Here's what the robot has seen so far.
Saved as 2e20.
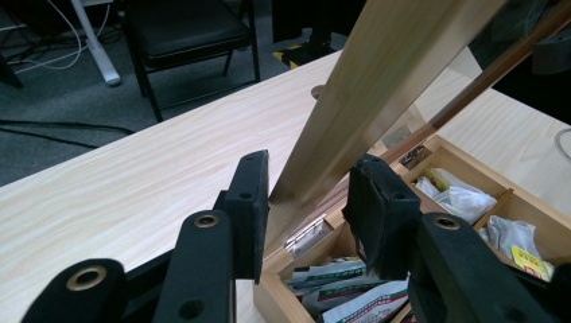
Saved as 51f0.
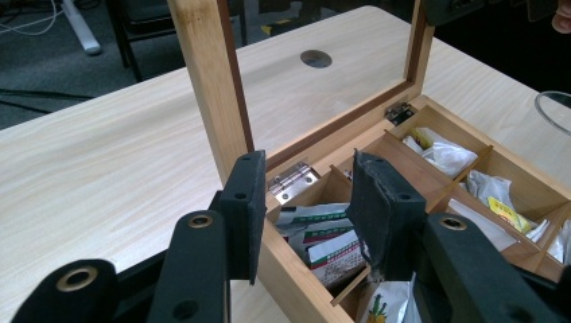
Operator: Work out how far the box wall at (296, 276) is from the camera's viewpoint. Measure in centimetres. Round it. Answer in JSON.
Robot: {"estimate_cm": 17}
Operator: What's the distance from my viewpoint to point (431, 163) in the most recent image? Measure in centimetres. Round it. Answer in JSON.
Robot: {"estimate_cm": 26}
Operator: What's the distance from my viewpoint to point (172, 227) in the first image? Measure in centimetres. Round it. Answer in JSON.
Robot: {"estimate_cm": 29}
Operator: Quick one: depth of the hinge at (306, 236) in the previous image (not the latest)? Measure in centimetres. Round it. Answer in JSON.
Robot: {"estimate_cm": 21}
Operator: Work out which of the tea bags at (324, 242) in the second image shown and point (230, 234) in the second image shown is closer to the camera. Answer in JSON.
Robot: {"estimate": "point (230, 234) in the second image shown"}
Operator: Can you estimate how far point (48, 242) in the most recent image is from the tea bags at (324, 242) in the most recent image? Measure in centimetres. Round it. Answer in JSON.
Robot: {"estimate_cm": 23}
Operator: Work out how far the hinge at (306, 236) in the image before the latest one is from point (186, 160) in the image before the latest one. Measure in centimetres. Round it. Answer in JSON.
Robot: {"estimate_cm": 20}
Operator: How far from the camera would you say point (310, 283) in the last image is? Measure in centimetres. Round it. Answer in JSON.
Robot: {"estimate_cm": 17}
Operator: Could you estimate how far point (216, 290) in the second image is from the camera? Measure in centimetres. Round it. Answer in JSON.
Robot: {"estimate_cm": 5}
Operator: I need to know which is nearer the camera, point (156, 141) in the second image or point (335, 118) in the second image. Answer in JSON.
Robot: {"estimate": "point (335, 118) in the second image"}
